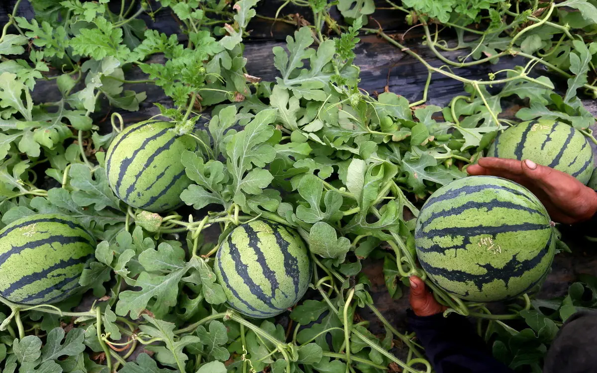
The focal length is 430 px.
For this image, determine the depth of the striped watermelon seen at (484, 239). -> 69.2 centimetres
how wide is the striped watermelon seen at (484, 239), more than 30 centimetres? Return a boolean. -> false
How far does the green leaf seen at (250, 148) lie from the point of view of this shot? -> 81.5 centimetres
how far away is the green leaf seen at (250, 148) from the striped watermelon seen at (484, 239) -> 43.5 centimetres
